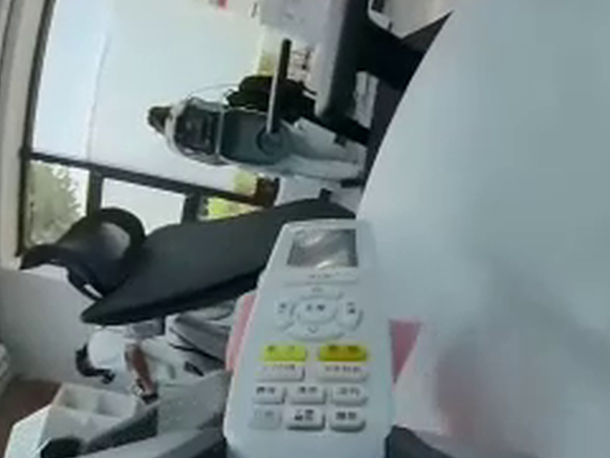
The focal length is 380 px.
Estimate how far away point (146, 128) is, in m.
3.148
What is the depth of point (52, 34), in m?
2.721
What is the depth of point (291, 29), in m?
2.307
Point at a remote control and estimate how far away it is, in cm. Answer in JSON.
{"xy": [311, 388], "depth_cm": 10.2}
